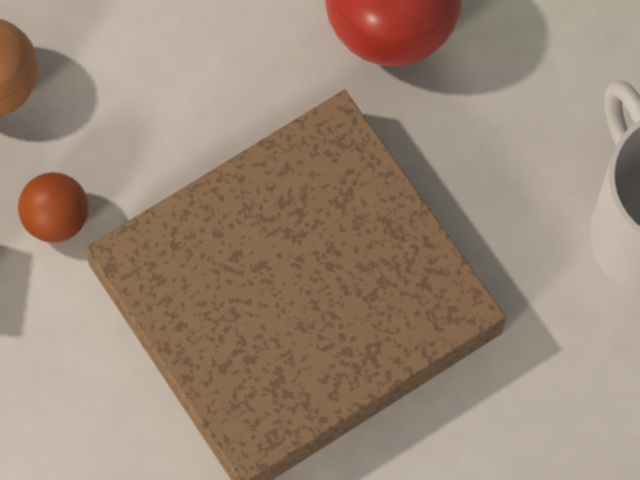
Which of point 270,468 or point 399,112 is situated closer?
point 270,468

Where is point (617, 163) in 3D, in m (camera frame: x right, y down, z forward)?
(0.164, -0.042, 1.470)

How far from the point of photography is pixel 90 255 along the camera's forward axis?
1479 mm

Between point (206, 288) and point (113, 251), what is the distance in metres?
0.056

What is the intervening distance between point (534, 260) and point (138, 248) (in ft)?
0.740

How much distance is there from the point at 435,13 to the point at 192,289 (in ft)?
0.679

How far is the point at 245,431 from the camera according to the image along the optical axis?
144.7cm

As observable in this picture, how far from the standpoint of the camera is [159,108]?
5.061ft

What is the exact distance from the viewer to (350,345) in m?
1.463

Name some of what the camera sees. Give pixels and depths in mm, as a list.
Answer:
- mug [608, 212]: 1449 mm
- box [295, 291]: 1473 mm

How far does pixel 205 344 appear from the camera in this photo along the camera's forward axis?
1.462m

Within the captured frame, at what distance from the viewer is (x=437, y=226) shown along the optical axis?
148.5 cm

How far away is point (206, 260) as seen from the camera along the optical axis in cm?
147.8

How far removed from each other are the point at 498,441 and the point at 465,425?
2.0 cm

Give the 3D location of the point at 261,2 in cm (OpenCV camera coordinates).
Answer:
(-3.4, -13.9, 156.4)

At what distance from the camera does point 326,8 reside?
1525 mm

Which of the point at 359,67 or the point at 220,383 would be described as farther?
the point at 359,67
